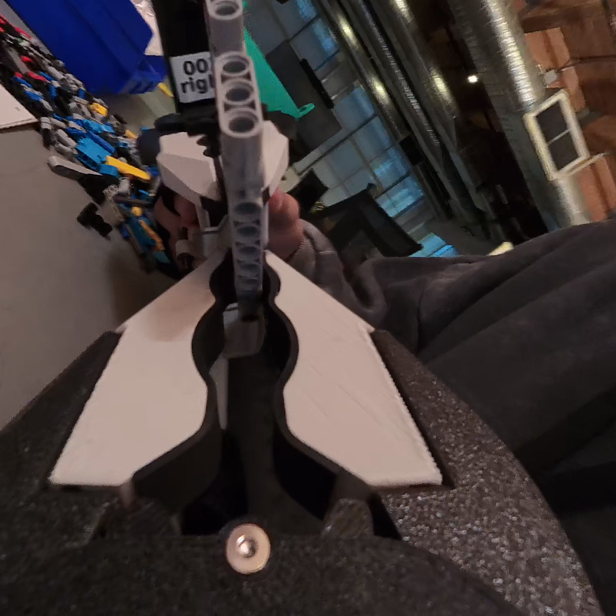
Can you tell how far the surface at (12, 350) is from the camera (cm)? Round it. It's roughly 15 cm from the lens.
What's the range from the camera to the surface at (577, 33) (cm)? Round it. I'd estimate 362 cm.
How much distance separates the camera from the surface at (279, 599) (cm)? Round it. About 5 cm from the camera.
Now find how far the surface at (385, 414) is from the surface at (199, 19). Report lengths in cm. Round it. It's about 25 cm.
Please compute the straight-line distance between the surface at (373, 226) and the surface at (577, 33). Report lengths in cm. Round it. About 353 cm.
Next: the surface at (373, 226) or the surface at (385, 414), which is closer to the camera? That would be the surface at (385, 414).
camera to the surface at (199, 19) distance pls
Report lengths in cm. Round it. That's 22 cm.
